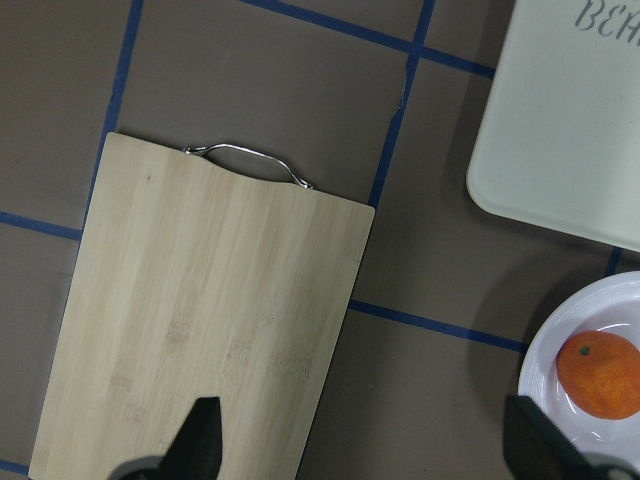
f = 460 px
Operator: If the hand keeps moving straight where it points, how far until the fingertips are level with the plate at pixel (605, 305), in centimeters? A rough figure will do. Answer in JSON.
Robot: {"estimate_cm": 27}
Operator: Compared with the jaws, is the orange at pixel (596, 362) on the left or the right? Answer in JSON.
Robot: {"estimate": "right"}
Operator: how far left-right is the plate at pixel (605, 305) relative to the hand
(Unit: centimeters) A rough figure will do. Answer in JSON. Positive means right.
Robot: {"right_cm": 25}
